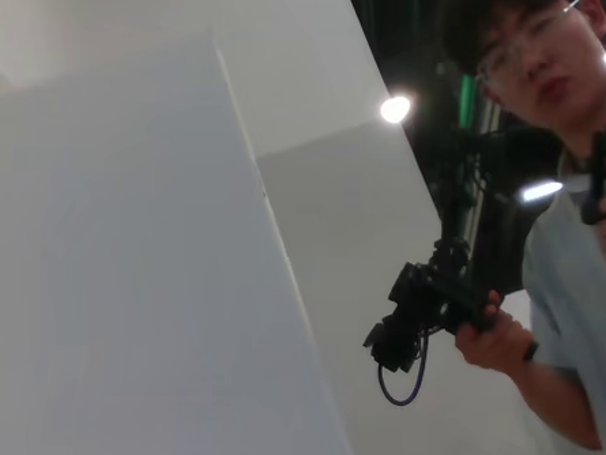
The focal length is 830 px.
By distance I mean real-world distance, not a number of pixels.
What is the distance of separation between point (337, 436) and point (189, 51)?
500 mm

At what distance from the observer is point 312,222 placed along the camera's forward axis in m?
2.05

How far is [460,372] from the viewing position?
186.8 cm

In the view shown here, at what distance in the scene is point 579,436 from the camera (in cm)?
119.0

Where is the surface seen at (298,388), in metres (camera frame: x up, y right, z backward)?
(-0.163, -0.004, -0.835)

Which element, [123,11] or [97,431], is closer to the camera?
[97,431]

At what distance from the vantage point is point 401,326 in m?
1.14

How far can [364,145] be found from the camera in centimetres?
210.9

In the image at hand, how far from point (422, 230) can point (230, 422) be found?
125.1 cm

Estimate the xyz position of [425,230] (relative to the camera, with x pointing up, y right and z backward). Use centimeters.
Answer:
(-0.8, 29.3, -200.5)

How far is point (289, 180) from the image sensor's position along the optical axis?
2.10 metres

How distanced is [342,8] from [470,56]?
3.605 feet

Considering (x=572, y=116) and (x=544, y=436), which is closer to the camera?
(x=572, y=116)

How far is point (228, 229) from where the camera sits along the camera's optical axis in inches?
35.95

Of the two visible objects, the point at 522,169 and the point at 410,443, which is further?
the point at 410,443

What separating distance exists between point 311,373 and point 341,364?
1.09 metres

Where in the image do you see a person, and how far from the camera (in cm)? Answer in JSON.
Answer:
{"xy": [556, 222], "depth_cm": 123.3}

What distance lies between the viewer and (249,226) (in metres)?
0.91
